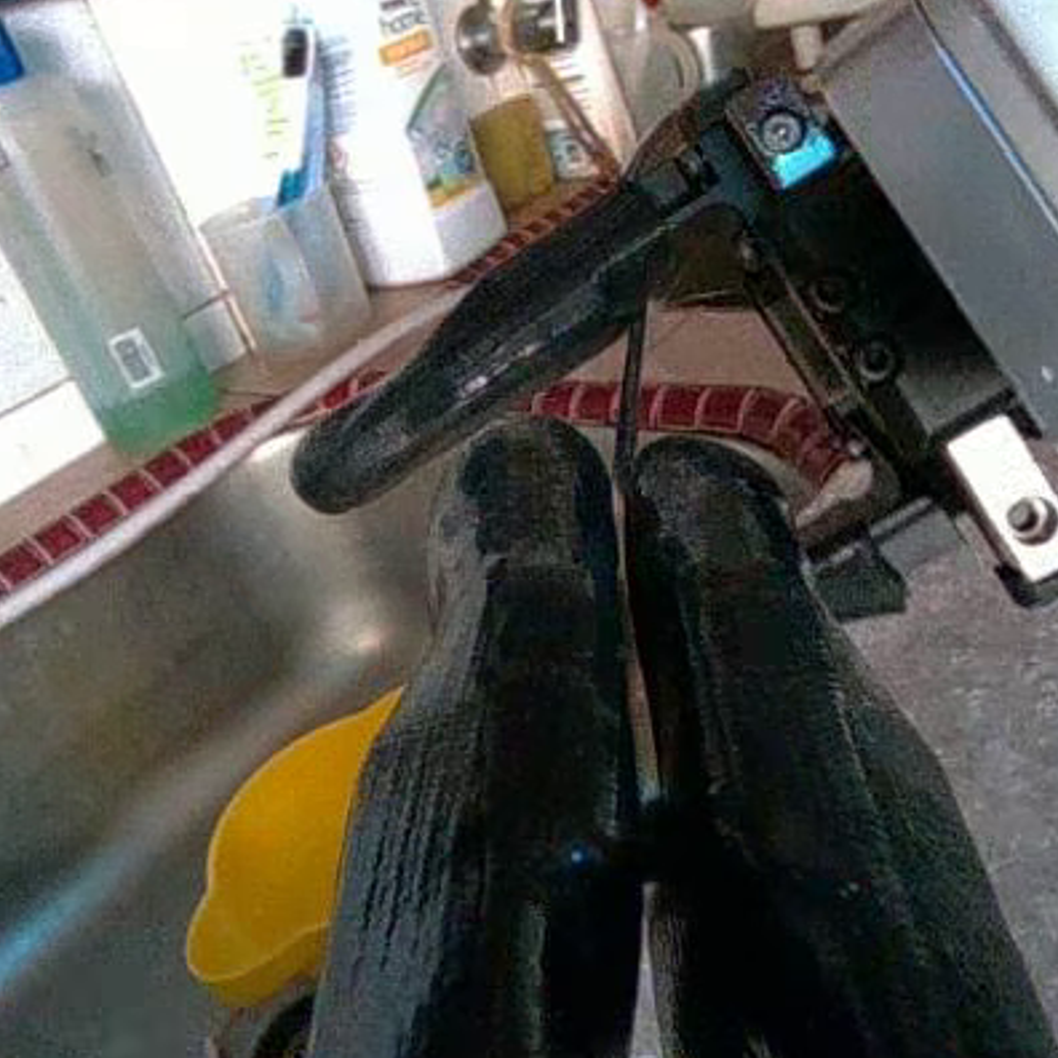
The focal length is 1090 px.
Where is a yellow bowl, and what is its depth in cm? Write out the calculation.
Position in the image: (265, 912)
Edges: (237, 1005), (316, 730)
Apparent size = sqrt((316 - 237)^2 + (1005 - 730)^2) = 286 px
True size ≈ 11.2 cm
Depth = focal length * true size / apparent size = 1090 * 11.2 / 286 = 42.7 cm
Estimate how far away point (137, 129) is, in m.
0.569
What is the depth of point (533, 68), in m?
0.726
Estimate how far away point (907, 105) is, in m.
0.105
